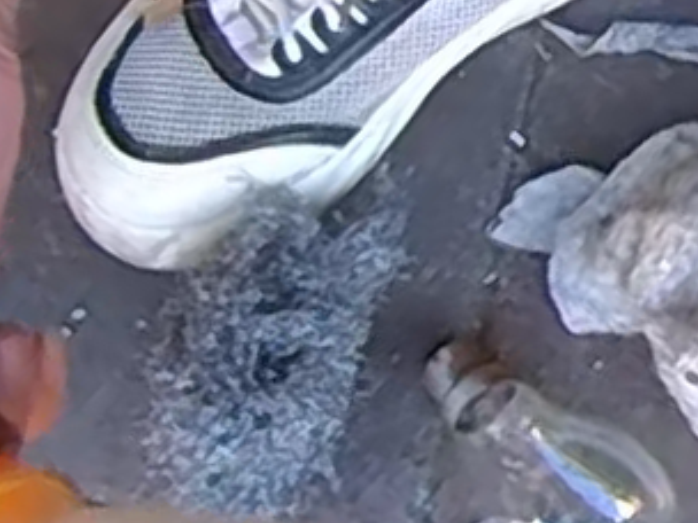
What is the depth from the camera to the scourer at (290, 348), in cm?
44.3
